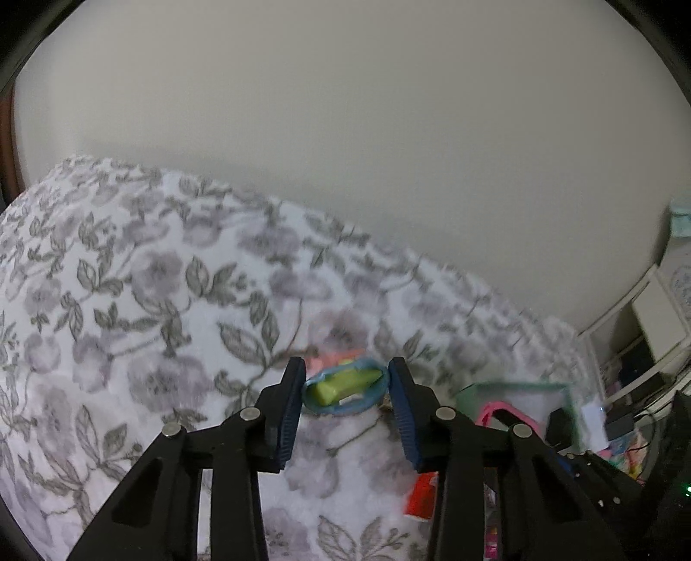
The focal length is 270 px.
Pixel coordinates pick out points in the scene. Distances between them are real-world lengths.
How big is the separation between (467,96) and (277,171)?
0.287m

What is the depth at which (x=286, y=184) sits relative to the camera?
1.191ft

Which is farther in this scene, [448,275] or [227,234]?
[448,275]

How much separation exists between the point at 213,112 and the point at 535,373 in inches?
24.39

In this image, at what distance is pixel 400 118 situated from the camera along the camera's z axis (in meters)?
0.279

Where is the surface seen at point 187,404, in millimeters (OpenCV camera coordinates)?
(-123, 85, 169)

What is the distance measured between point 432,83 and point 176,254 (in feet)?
1.208

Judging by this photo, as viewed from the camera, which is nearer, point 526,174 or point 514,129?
point 514,129

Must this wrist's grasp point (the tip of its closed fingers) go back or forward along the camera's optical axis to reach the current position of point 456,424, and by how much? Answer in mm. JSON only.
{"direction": "back", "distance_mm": 58}

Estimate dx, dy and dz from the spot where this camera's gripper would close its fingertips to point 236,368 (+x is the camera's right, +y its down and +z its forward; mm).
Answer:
(-89, 25, 73)

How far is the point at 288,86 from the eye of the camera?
26.4 cm

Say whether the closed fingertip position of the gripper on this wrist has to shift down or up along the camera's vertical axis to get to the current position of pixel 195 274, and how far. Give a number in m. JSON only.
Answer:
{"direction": "up", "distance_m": 0.057}

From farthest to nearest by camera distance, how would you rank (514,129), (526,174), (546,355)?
1. (546,355)
2. (526,174)
3. (514,129)

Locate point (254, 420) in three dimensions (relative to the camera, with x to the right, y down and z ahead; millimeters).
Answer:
(-29, 41, 76)

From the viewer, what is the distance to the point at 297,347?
0.768 ft

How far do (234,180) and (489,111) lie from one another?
384 millimetres

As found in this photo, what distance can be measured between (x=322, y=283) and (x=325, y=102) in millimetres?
238

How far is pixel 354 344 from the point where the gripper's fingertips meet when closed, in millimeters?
126

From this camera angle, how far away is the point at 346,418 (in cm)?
20.8

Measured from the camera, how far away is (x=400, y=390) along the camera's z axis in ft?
0.318

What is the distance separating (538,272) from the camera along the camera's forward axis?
393 millimetres

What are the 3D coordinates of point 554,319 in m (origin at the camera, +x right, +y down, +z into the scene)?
(0.448, 0.049, 0.435)

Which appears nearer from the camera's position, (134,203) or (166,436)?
(166,436)

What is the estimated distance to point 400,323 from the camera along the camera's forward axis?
280 mm

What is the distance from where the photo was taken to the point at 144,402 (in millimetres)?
154

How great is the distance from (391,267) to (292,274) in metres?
0.132

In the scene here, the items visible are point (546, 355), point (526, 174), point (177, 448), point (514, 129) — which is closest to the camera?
point (177, 448)
